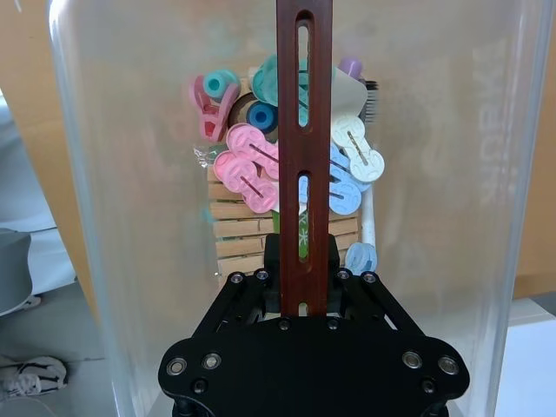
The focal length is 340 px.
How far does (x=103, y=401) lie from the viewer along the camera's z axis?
1.070 meters

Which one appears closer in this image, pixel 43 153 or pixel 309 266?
pixel 309 266

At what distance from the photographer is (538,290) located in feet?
1.296

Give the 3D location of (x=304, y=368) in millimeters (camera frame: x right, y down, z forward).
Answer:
(9, 50, 107)

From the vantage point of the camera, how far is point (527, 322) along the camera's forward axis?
37.2 cm

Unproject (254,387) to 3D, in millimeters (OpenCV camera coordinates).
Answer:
(-6, 54, 102)

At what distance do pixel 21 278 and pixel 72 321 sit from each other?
673 mm

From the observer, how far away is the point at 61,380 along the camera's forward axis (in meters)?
0.976

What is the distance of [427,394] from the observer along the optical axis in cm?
9.8

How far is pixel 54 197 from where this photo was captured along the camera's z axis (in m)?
0.386

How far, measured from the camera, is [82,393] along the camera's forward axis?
1059 millimetres

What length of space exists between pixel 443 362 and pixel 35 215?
59.5 cm

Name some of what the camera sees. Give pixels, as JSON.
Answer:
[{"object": "slotted bar", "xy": [304, 174]}]

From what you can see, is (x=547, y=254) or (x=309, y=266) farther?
(x=547, y=254)

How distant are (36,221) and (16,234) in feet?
0.316

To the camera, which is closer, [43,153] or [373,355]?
[373,355]

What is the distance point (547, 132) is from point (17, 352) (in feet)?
4.436

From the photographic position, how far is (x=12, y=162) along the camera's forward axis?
0.496m
